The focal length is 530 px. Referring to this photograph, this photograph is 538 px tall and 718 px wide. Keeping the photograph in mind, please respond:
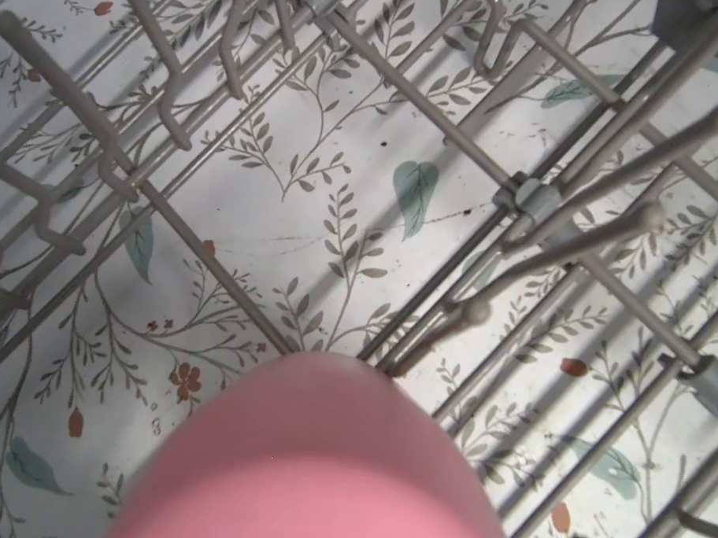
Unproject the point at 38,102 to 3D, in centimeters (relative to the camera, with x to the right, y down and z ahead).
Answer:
(-14.9, -7.2, 23.1)

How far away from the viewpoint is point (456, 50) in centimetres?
23.3

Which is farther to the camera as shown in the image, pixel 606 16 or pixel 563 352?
pixel 606 16

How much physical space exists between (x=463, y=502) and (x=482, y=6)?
21.8 cm

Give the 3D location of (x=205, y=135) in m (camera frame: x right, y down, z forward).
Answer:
(-0.068, -0.055, 0.227)

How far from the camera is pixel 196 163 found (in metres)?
0.20

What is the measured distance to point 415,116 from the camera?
0.747ft

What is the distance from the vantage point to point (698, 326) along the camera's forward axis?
0.692ft

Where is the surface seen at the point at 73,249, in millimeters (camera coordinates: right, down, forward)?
(-124, -8, 217)

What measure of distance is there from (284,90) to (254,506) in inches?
7.81

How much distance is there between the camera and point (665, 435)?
0.667 feet

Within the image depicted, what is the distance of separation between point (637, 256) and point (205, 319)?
6.74 inches

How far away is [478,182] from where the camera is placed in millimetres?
222

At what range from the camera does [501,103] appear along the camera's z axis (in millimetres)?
229

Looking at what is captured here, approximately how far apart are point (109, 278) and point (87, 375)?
0.04m

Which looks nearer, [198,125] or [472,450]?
[472,450]

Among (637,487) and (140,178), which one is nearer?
(637,487)

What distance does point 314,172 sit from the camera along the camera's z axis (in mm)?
224

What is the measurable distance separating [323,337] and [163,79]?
131 millimetres

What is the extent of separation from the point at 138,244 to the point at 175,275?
0.072ft

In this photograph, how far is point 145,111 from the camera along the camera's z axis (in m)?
0.23
